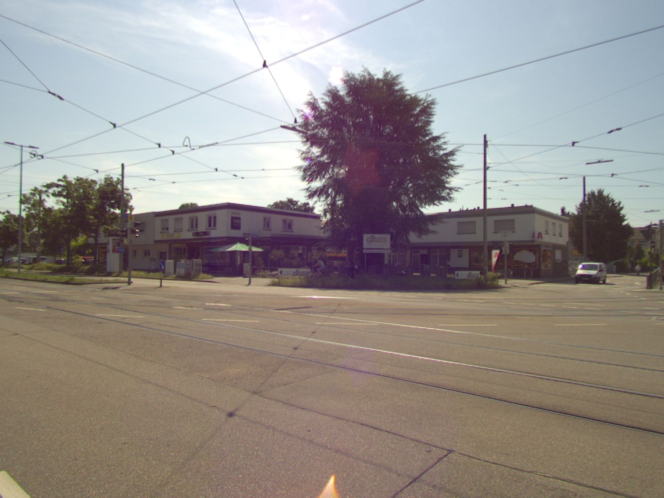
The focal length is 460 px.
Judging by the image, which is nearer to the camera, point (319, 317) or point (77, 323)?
point (77, 323)

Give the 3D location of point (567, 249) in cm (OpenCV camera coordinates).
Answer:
(2883, 6, 5766)

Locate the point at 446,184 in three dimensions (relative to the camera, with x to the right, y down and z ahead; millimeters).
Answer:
(9288, -5141, 37744)

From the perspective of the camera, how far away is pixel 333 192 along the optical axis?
144 ft

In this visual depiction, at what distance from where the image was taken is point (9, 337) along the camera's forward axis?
8326mm

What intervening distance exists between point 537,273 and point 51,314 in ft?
153

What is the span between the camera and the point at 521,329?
10.8 meters

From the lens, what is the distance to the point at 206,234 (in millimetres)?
46055

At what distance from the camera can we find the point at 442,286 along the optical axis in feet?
99.3

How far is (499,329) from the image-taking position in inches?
418

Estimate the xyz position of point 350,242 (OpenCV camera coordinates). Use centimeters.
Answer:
(166, -58, 4338)

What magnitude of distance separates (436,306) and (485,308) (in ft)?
5.35

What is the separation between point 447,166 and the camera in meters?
40.9

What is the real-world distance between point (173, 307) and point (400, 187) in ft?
99.0

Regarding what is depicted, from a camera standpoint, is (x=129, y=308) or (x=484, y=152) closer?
(x=129, y=308)

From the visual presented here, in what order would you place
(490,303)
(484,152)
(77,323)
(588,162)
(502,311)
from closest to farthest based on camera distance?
1. (77,323)
2. (502,311)
3. (490,303)
4. (588,162)
5. (484,152)

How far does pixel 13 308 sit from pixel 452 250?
47414 mm

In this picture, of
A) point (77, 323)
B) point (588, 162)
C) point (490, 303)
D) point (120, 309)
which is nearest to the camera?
point (77, 323)

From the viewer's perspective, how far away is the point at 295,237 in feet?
148

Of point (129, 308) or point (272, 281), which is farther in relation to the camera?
point (272, 281)

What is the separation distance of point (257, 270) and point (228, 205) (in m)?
9.13

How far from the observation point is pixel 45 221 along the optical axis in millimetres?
51494

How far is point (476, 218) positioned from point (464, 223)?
148cm
